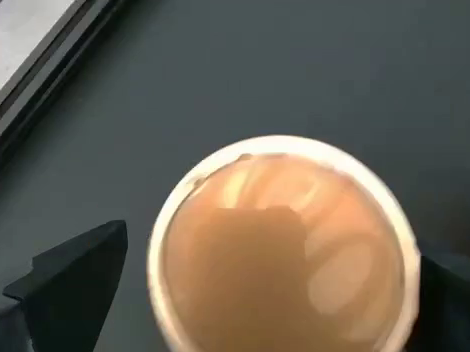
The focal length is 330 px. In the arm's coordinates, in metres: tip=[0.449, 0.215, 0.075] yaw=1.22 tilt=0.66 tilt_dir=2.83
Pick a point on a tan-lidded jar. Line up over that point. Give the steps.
Tan-lidded jar: pixel (282, 251)
Spot straight below the gripper: (242, 240)
Gap right in the picture: about 0.008 m
Gap up in the picture: about -0.008 m
Picture right, in the arm's axes = (cos(yaw), sin(yaw)) = (cos(1.22), sin(1.22)) = (0.344, 0.939)
Picture up, in the arm's axes = (-sin(yaw), cos(yaw)) = (-0.939, 0.344)
Move = gap right * picture right + gap up * picture up = 0.008 * (0.344, 0.939) + (-0.008) * (-0.939, 0.344) = (0.010, 0.005) m
Target = tip + move = (0.449, 0.215) + (0.010, 0.005) = (0.459, 0.220) m
Distance to move = sqrt(0.010^2 + 0.005^2) = 0.011 m
Lined up to begin with (within 0.02 m)? 0.011 < 0.02, so yes
